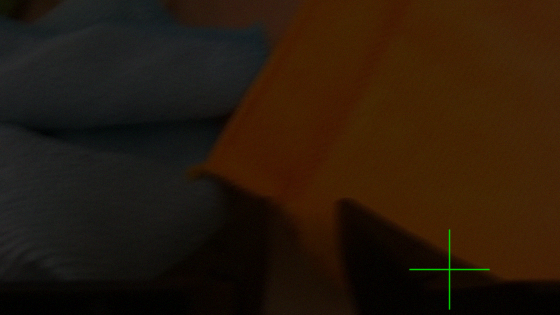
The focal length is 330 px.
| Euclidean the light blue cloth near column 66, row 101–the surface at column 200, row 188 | 49 mm |
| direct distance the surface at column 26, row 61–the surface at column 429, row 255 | 126 mm |
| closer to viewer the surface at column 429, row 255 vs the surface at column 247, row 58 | the surface at column 429, row 255 |
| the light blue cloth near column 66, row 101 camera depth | 100 mm |
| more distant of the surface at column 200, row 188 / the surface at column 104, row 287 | the surface at column 200, row 188 |
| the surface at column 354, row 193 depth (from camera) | 113 mm |
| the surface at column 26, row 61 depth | 102 mm |
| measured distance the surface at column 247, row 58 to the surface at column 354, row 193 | 60 mm |
